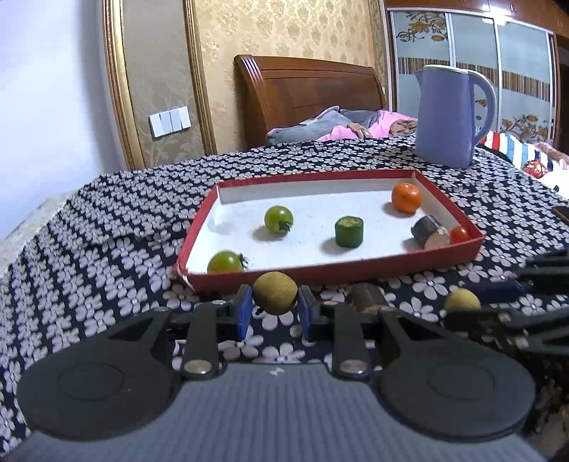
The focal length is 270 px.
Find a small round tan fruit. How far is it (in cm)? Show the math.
Pixel: (275, 292)
Opposite edges: (263, 310), (287, 275)
Size in the image = sqrt((287 - 263)^2 + (310 - 275)^2) = 42 px
Actual size ≈ 2.4 cm
Distance from the camera = focal length * actual size / size in the image = 270 * 2.4 / 42 = 15.4 cm
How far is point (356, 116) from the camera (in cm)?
165.1
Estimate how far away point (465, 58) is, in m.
2.139
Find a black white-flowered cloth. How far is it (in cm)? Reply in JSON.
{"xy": [107, 227], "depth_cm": 38.8}
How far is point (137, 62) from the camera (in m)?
0.737
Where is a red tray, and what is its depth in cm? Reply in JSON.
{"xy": [334, 275], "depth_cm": 23.0}
